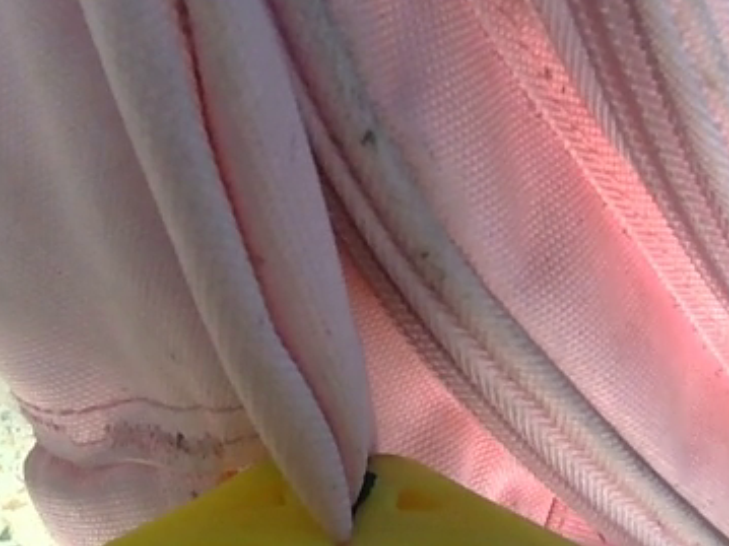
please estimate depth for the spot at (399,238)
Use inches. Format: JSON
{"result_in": 3.7}
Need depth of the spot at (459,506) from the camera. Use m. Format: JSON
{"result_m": 0.079}
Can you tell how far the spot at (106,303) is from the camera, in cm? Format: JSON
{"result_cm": 9.1}
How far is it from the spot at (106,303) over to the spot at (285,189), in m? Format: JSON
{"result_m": 0.029}
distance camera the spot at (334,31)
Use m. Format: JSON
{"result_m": 0.085}
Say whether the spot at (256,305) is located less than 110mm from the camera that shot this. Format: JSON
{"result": true}
